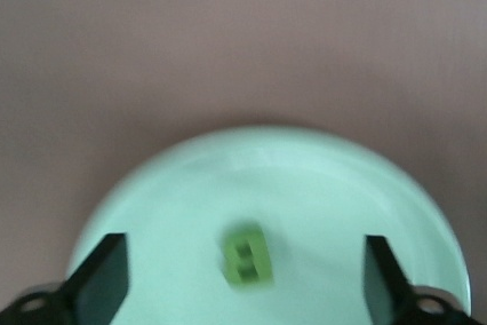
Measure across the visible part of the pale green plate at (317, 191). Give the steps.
Actual span ~ 18.1 cm
Edge pixels: (77, 246), (458, 246)
Span in pixels = 458 - 77 = 381 px
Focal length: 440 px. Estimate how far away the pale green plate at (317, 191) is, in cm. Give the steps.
Depth = focal length * actual span / span in pixels = 440 * 18.1 / 381 = 20.9 cm
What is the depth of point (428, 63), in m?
0.22
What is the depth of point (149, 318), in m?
0.24
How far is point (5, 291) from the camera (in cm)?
24.2
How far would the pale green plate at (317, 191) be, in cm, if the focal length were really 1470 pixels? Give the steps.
Depth = focal length * actual span / span in pixels = 1470 * 18.1 / 381 = 69.8 cm
